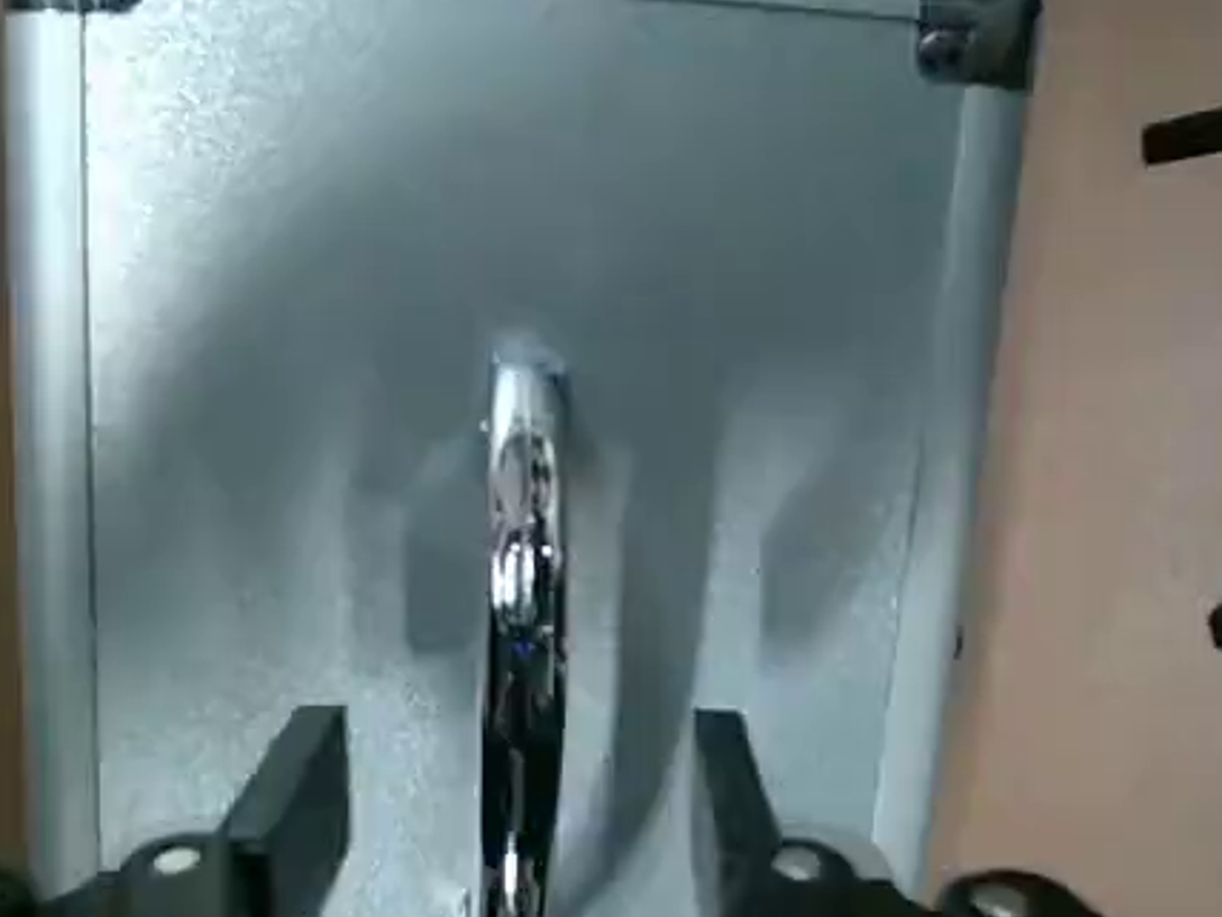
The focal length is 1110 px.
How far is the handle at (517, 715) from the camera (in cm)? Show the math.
Actual size ≈ 1.0 cm
Edge pixels: (482, 713), (562, 718)
Size in pixels = sqrt((562 - 482)^2 + (718 - 713)^2) = 80 px
Depth = focal length * actual size / size in pixels = 1110 * 1.0 / 80 = 13.9 cm
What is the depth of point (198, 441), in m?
0.160
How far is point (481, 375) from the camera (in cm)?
16.2
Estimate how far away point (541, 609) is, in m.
0.143
